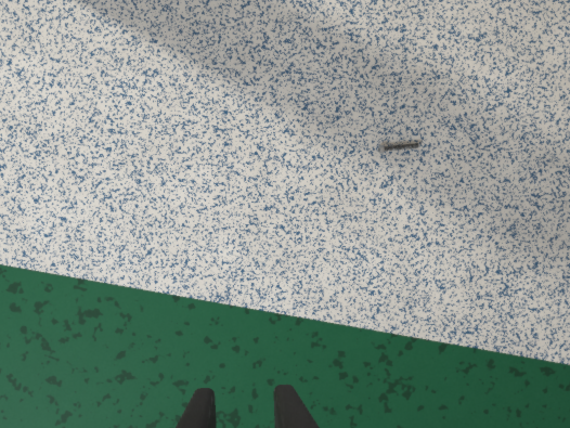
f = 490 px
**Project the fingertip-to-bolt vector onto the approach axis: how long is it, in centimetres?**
24.4 cm

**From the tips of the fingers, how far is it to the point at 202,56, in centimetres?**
30.2 cm

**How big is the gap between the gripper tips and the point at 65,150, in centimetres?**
29.9 cm

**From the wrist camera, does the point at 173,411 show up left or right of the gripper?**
left

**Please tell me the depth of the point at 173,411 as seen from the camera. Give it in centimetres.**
39.5 cm

